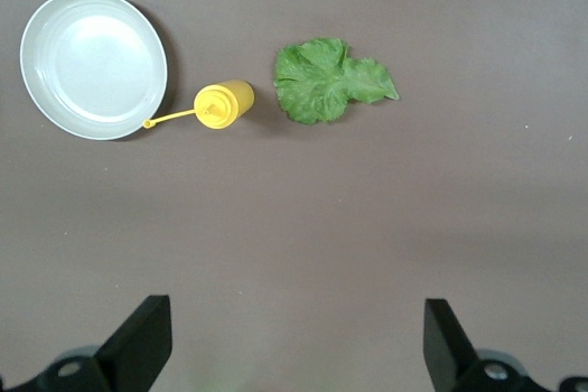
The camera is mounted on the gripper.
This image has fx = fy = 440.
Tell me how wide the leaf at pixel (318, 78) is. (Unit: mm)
~142 millimeters
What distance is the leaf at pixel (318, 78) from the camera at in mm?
~589 millimeters
